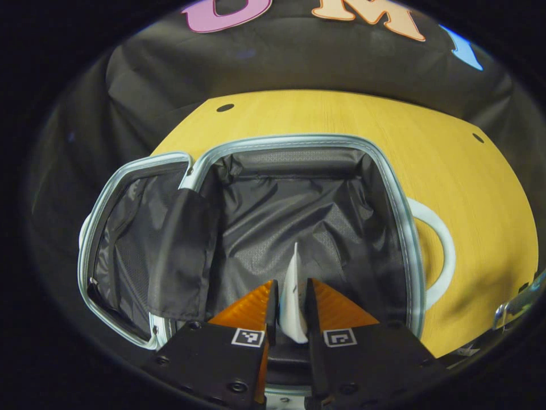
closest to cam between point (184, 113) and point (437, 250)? point (437, 250)
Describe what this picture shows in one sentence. A gripper with orange and black fingers holds a thin white item over an open, dark-lined case with pale blue edges on a yellow wooden table, with colorful letters on a black backdrop behind it.
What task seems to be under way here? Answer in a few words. Packing or unpacking a suitcase
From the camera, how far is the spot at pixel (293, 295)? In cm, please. 9.8
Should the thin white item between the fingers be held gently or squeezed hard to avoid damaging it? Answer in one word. Gently
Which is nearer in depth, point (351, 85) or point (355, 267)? point (355, 267)
